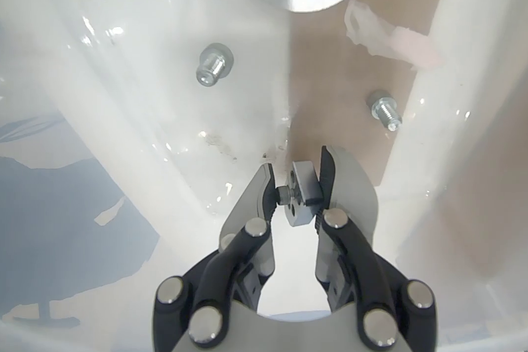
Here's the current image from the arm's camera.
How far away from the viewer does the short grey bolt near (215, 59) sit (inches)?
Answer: 3.8 in.
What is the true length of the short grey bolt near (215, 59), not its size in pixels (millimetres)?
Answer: 19 mm.
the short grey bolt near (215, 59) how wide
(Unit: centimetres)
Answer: 1.3 cm.
